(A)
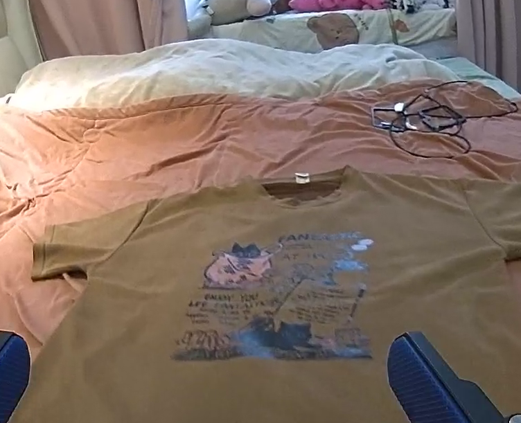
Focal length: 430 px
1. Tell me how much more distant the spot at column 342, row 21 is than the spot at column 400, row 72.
595 millimeters
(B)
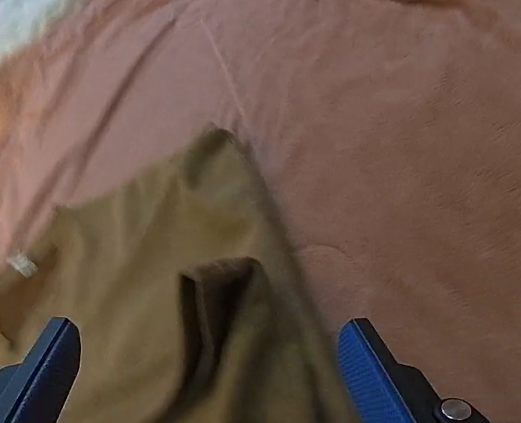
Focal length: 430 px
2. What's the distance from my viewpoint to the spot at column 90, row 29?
659 millimeters
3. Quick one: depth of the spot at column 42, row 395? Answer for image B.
78 millimeters
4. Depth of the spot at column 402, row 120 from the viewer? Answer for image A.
853 millimeters
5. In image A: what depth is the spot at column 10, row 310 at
429 millimeters
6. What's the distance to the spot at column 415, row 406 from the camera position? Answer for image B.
77 millimeters
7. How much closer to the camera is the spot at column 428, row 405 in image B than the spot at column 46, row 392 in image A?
234 millimeters
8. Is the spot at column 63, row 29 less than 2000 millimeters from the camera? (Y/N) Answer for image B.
Y
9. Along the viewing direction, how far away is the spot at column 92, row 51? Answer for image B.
598 millimeters
